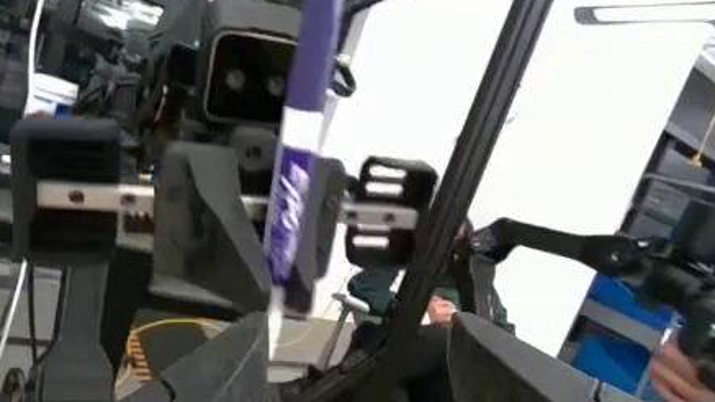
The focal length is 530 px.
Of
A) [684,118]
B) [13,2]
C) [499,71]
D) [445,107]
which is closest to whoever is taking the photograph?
[499,71]

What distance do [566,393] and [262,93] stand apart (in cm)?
22.1

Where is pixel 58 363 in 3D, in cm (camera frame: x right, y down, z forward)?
(-29.3, 15.9, 47.9)

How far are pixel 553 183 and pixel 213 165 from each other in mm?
2908

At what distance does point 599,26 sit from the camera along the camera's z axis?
2.88 meters

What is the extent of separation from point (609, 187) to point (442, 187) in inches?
101.28

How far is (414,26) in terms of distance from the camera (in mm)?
3005

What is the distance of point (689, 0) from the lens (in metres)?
2.18

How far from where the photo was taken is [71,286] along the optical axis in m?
0.52

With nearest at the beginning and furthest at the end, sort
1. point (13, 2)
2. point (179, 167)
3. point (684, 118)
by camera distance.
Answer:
point (179, 167) → point (13, 2) → point (684, 118)

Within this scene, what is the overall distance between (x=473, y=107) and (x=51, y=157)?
483mm

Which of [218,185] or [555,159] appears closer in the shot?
[218,185]

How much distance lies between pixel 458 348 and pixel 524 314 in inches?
119.58

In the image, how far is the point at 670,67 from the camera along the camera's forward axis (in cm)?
283.9

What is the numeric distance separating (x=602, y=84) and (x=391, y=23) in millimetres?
1132

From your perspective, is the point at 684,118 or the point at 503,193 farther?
the point at 684,118

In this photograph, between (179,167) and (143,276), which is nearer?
(179,167)

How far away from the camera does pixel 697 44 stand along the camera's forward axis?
9.219 ft

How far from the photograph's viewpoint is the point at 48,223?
22.2 cm

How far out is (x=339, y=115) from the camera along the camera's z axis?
2979 mm

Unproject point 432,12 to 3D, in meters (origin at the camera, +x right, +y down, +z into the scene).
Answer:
(0.398, -1.025, 3.011)

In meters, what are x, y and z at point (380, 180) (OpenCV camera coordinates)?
(0.011, -0.010, 0.286)

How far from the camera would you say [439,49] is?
3.05m
